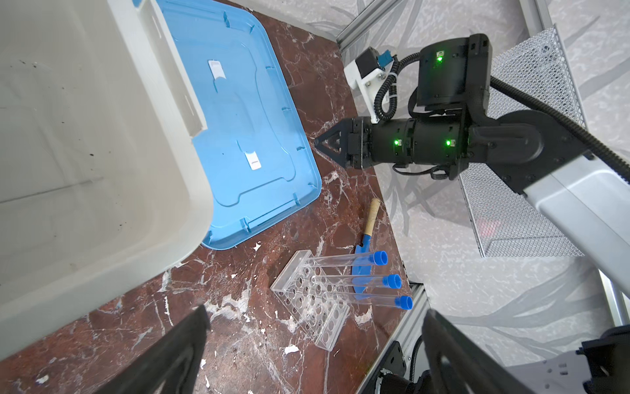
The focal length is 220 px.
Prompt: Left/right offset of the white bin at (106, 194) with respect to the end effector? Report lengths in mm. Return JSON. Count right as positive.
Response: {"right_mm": -212}

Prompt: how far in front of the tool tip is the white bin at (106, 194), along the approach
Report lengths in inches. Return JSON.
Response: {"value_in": 5.7}

